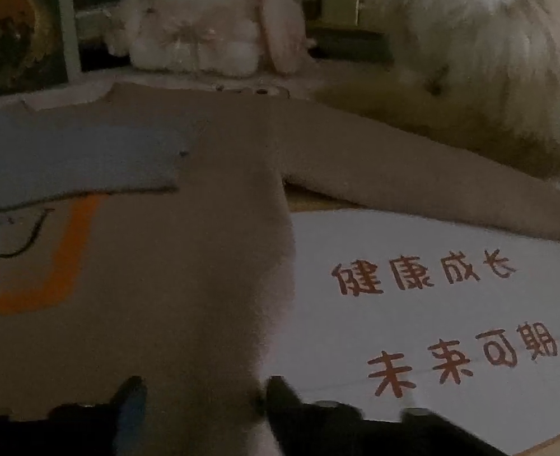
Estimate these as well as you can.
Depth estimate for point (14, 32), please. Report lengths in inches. 15.9 inches
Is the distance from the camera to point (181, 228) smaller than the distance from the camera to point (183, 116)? yes
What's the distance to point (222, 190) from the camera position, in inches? 11.0 inches
